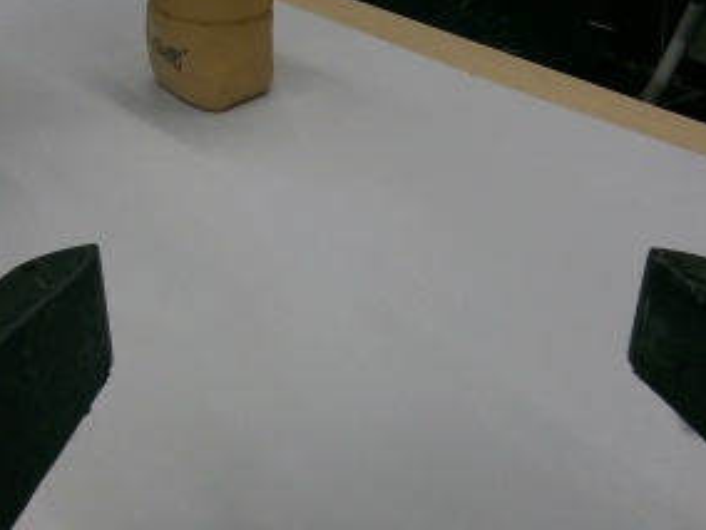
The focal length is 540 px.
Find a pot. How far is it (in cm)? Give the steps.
Pixel: (212, 28)
Opposite edges: (147, 22), (272, 22)
Size in the image = 272 - 147 = 125 px
Physical size ≈ 7.4 cm
Depth = focal length * physical size / size in the image = 540 * 7.4 / 125 = 32.0 cm
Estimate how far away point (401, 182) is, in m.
0.29
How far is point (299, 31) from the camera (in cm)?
44.2
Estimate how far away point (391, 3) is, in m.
1.50
